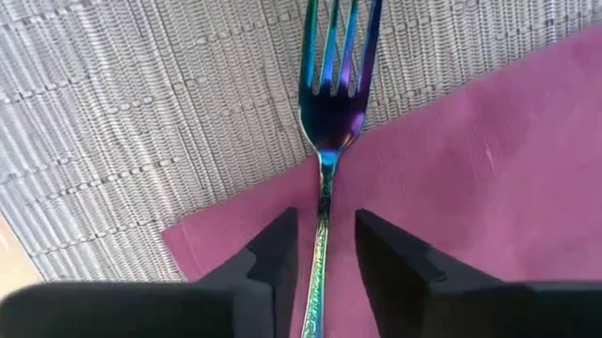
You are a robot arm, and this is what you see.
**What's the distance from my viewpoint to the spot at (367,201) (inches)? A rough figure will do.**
5 in.

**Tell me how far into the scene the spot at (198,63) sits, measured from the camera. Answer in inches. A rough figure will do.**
4 in.

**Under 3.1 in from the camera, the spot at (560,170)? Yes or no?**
No.

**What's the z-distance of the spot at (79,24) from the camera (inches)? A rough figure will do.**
4 in.

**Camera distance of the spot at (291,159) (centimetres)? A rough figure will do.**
12 cm.

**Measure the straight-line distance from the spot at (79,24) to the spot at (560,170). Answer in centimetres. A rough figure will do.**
19 cm.

